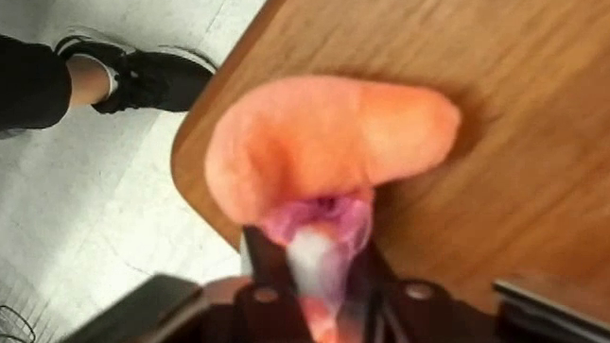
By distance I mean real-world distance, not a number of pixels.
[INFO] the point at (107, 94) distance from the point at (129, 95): 3.1 centimeters.
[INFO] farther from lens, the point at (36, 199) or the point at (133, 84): The point at (36, 199).
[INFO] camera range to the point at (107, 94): 96.0 centimeters.
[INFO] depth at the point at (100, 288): 122.1 centimeters.
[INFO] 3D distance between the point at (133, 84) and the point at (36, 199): 39.4 centimeters.
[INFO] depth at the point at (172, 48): 102.7 centimeters.
